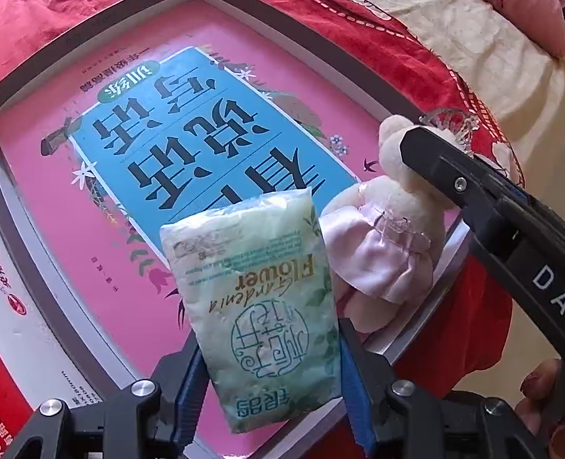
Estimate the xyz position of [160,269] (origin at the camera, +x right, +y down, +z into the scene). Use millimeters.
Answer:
(-63, 20, 155)

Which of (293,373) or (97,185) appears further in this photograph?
(97,185)

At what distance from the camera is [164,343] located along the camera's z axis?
144 mm

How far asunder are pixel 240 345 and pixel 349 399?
0.04 metres

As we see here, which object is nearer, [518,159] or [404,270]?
[404,270]

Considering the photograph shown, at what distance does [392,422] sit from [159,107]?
8.12 inches

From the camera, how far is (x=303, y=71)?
0.21 m

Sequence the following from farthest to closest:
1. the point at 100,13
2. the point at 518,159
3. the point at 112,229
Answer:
the point at 518,159, the point at 100,13, the point at 112,229

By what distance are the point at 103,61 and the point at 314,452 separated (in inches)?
11.68

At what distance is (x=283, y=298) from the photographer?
0.10 metres

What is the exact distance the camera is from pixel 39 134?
16.9cm

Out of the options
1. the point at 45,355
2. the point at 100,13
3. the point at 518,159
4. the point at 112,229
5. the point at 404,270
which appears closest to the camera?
the point at 45,355

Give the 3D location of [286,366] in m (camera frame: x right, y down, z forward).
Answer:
(0.001, 0.044, 0.096)

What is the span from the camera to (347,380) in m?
0.09

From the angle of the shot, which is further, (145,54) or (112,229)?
(145,54)

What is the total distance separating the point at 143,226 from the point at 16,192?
0.331 feet

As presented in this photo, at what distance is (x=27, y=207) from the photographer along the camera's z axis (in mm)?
154

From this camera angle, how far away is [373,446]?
0.06m

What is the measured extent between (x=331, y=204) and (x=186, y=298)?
0.09 meters

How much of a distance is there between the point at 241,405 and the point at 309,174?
131mm

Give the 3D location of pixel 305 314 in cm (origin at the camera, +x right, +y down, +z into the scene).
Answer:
(0.8, 2.7, 10.0)

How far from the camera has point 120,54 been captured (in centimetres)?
20.0

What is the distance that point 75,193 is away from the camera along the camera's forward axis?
161mm
